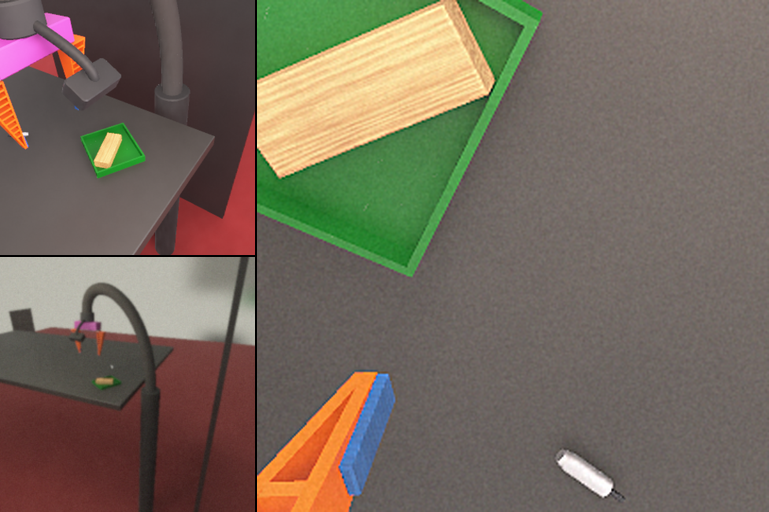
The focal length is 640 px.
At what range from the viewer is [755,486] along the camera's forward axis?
0.339m

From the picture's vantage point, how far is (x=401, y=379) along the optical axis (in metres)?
0.321

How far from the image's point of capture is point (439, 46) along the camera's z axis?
212 millimetres

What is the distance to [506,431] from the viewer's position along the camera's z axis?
33.3cm

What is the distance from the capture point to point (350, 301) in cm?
29.9

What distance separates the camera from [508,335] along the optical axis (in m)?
0.300

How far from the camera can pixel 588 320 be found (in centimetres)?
29.1

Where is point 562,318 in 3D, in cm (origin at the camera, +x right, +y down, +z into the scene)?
(2.3, 2.8, 29.2)

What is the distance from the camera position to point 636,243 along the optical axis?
26.7 cm

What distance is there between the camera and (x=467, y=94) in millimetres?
220
